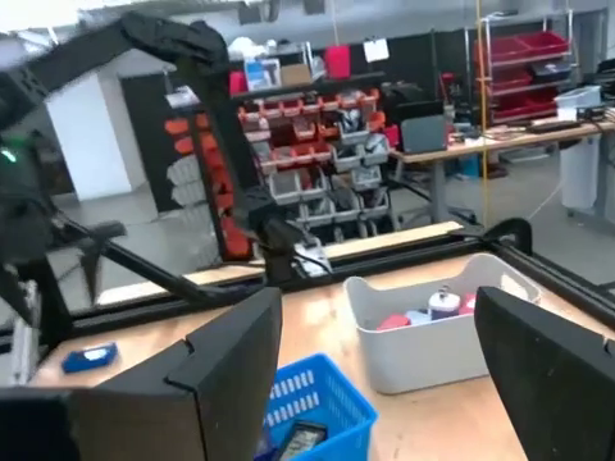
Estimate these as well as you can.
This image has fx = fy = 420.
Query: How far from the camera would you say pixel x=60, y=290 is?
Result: About 67.4 cm.
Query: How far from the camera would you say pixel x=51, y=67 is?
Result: About 50.3 cm.
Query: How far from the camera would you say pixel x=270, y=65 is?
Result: About 217.5 cm.
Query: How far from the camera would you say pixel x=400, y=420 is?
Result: About 38.7 cm.
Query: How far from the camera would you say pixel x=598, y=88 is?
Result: About 248.3 cm.
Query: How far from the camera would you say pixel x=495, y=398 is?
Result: About 38.8 cm.
